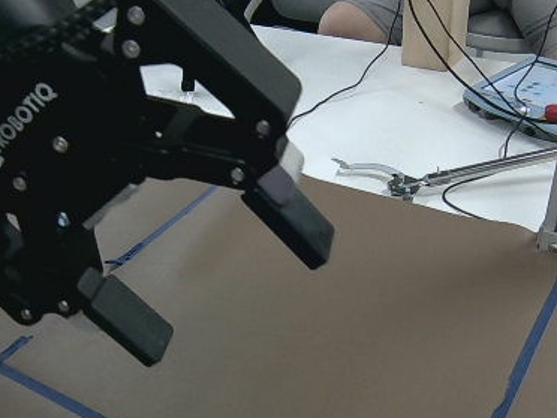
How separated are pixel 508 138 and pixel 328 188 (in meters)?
0.397

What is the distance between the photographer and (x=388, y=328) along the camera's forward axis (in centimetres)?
60.8

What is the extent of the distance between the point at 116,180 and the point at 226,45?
0.215 ft

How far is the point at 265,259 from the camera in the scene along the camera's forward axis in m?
0.705

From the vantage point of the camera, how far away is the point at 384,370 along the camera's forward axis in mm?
565

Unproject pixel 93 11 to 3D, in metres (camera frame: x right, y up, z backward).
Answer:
(-0.060, 0.064, -0.230)

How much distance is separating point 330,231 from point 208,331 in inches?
13.90

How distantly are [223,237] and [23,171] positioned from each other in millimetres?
488

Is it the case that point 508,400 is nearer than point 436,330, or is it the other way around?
point 508,400

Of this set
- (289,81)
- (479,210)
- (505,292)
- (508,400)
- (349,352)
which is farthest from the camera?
(479,210)

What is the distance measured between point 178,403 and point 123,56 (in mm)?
374

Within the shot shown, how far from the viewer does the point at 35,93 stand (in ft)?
0.805

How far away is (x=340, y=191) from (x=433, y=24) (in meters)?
0.636

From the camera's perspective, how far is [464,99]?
1.201 m

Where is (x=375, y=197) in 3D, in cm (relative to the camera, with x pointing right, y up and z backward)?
(10.9, 1.3, -78.9)

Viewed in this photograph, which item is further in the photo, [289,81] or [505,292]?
[505,292]

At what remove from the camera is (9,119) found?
0.249 m

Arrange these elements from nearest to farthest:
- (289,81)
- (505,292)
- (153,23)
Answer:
(153,23) < (289,81) < (505,292)

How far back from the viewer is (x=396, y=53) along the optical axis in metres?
1.430

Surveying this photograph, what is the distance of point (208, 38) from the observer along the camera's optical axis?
239 mm

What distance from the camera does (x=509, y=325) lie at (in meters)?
0.601

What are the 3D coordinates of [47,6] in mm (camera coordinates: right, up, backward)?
(-82, 71, -249)

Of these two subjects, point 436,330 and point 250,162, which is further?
point 436,330
